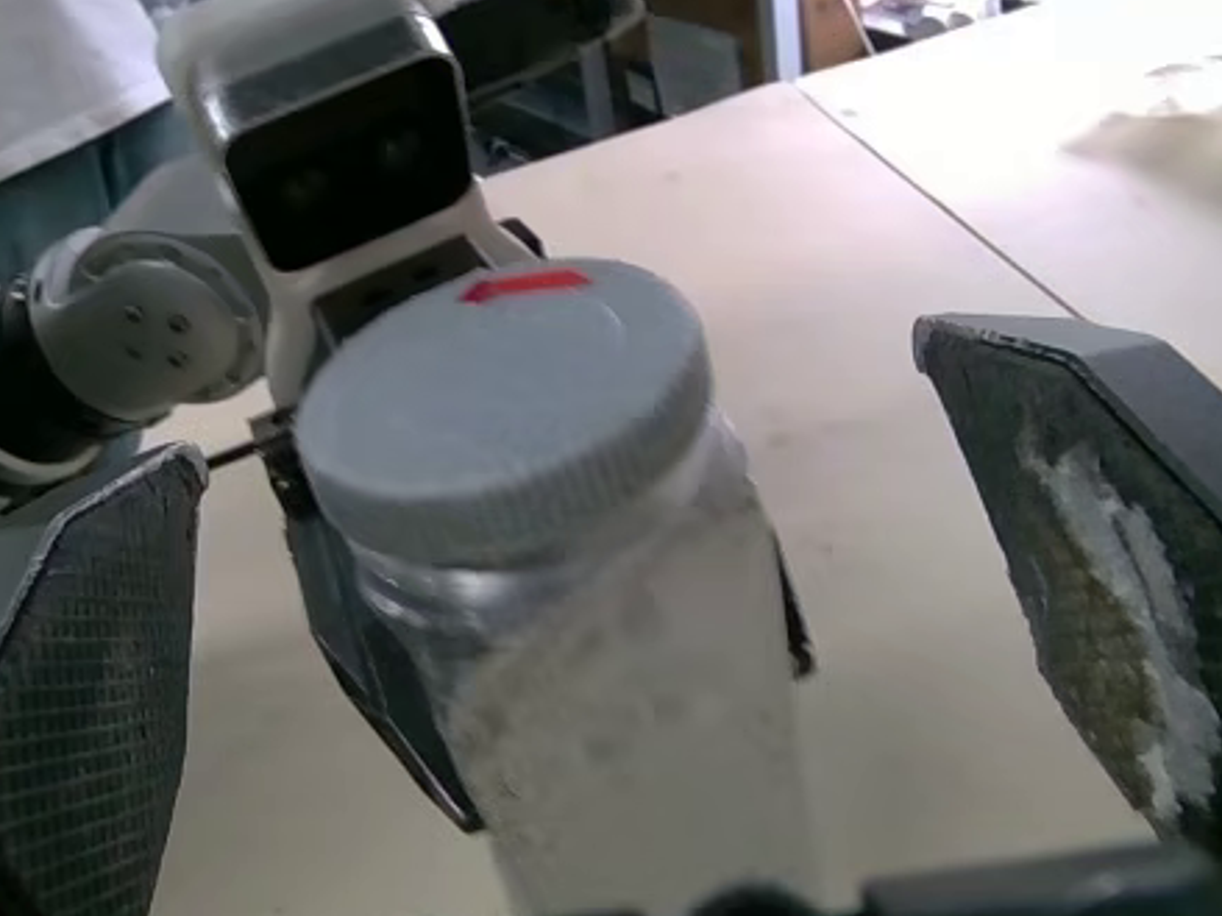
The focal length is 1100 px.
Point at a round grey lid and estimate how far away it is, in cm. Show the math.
Position in the image: (455, 416)
Edges: (315, 492), (701, 331)
Apparent size = √((701 - 315)² + (492 - 331)²) = 418 px
True size ≈ 4.2 cm
Depth = focal length · true size / apparent size = 1100 · 4.2 / 418 = 11.1 cm
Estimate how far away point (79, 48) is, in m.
0.96
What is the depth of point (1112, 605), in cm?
7.3
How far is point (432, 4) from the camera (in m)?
0.19
